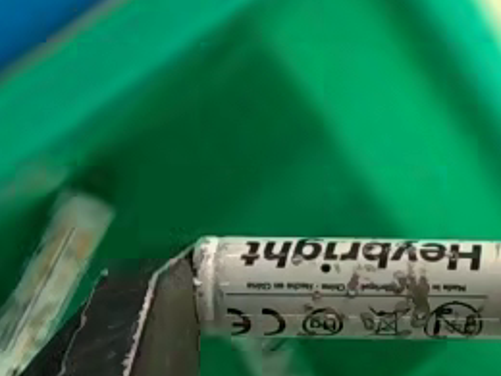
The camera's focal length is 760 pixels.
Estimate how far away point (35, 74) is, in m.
0.12
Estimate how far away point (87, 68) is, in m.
0.12
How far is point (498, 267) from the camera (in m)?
0.10
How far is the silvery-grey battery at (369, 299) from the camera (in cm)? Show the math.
Actual size: about 1.4 cm
Edges: (369, 337), (371, 239)
Size in pixels = sqrt((371 - 369)^2 + (337 - 239)^2) = 98 px
Distance from the camera = focal length * actual size / size in pixels = 760 * 1.4 / 98 = 10.9 cm
